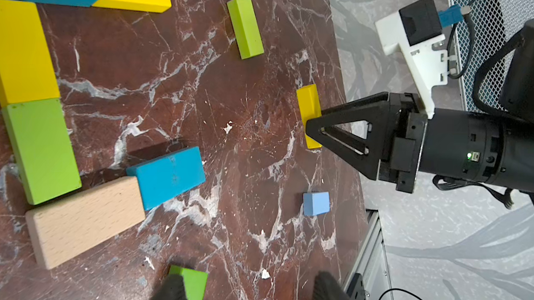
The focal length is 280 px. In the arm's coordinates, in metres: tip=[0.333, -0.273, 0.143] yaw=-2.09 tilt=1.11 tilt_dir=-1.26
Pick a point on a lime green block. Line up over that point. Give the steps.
Lime green block: pixel (193, 278)
Where the gripper would land: (88, 254)
Error right in the image ≈ 0.083 m
Error up in the image ≈ -0.026 m
Image right, in the arm's axes = (cos(yaw), sin(yaw)) = (cos(-2.09), sin(-2.09)) = (-0.496, -0.868)
Image up, in the arm's axes = (-sin(yaw), cos(yaw)) = (0.868, -0.496)
Move = error right × image right + error up × image up = 0.083 × (-0.496, -0.868) + (-0.026) × (0.868, -0.496) = (-0.064, -0.059) m
Goal = tip + move = (0.333, -0.273) + (-0.064, -0.059) = (0.269, -0.332) m
Length of the move = √((-0.064)² + (-0.059)²) = 0.087 m
Lined up before the move (within 0.02 m)? 0.087 ≥ 0.02, so no
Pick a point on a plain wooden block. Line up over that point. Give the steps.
Plain wooden block: pixel (78, 221)
Where the gripper would land: (88, 254)
Error right in the image ≈ -0.007 m
Error up in the image ≈ 0.017 m
Image right, in the arm's axes = (cos(yaw), sin(yaw)) = (cos(-2.09), sin(-2.09)) = (-0.496, -0.868)
Image up, in the arm's axes = (-sin(yaw), cos(yaw)) = (0.868, -0.496)
Move = error right × image right + error up × image up = -0.007 × (-0.496, -0.868) + 0.017 × (0.868, -0.496) = (0.018, -0.002) m
Goal = tip + move = (0.333, -0.273) + (0.018, -0.002) = (0.351, -0.275) m
Length of the move = √(0.018² + (-0.002)²) = 0.018 m
Lined up before the move (within 0.02 m)? 0.018 < 0.02, so yes
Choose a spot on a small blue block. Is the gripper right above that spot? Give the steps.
Small blue block: pixel (171, 174)
Where the gripper would land: (88, 254)
Error right in the image ≈ 0.053 m
Error up in the image ≈ 0.046 m
Image right, in the arm's axes = (cos(yaw), sin(yaw)) = (cos(-2.09), sin(-2.09)) = (-0.496, -0.868)
Image up, in the arm's axes = (-sin(yaw), cos(yaw)) = (0.868, -0.496)
Move = error right × image right + error up × image up = 0.053 × (-0.496, -0.868) + 0.046 × (0.868, -0.496) = (0.014, -0.069) m
Goal = tip + move = (0.333, -0.273) + (0.014, -0.069) = (0.347, -0.342) m
Length of the move = √(0.014² + (-0.069)²) = 0.070 m
Lined up (within 0.02 m)? 0.070 ≥ 0.02, so no
